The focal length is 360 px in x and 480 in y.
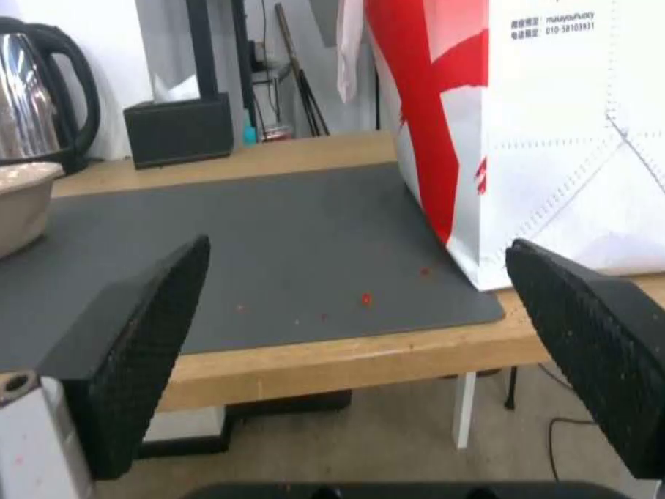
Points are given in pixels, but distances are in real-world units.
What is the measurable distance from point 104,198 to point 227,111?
0.281m

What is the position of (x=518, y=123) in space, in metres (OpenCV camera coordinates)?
(0.142, -0.072, 0.268)

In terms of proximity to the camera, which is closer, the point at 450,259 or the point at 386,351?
the point at 386,351

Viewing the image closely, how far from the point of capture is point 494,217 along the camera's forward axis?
284mm

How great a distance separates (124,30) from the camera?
76.7cm

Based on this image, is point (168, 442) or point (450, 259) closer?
point (450, 259)

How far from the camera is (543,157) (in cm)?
27.0

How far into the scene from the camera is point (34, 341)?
282 mm

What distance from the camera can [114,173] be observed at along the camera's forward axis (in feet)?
2.421

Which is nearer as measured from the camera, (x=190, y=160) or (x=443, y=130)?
(x=443, y=130)

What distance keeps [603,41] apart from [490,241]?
0.428 ft

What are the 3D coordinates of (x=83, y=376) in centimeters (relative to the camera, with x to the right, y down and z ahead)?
(-4.8, 1.8, 6.7)

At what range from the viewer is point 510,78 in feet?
0.861

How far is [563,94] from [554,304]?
0.719 ft

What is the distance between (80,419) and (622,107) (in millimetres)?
341

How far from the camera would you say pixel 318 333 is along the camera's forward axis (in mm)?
274

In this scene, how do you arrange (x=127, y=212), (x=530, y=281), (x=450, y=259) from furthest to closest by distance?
(x=127, y=212)
(x=450, y=259)
(x=530, y=281)

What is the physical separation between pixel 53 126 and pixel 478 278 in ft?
2.778

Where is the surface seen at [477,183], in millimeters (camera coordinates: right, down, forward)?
(116, -40, 284)

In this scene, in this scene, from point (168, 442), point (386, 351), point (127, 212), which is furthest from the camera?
point (168, 442)

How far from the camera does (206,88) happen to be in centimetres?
93.0

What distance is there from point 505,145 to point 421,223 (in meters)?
0.153

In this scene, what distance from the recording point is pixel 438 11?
10.87 inches
